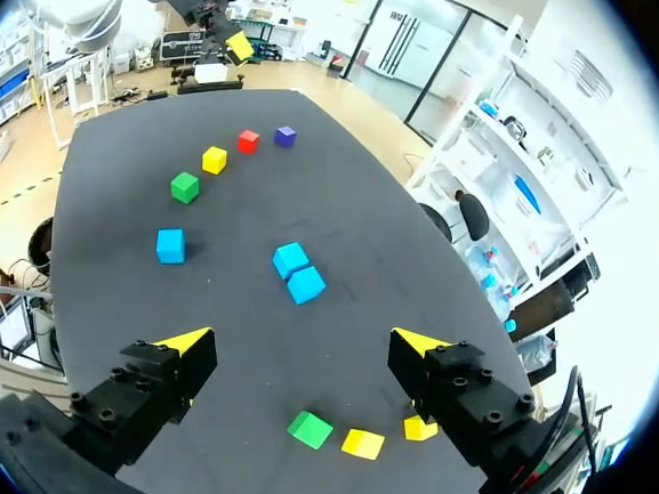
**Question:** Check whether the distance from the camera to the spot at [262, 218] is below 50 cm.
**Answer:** yes

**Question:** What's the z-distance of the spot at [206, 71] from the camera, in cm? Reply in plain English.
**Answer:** The camera sees the spot at [206, 71] at a depth of 150.9 cm.

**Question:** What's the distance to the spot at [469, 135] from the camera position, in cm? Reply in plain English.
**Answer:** The camera is separated from the spot at [469, 135] by 115.7 cm.

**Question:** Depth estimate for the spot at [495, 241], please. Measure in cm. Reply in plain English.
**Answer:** Relative to the camera, the spot at [495, 241] sits at a depth of 139.6 cm.

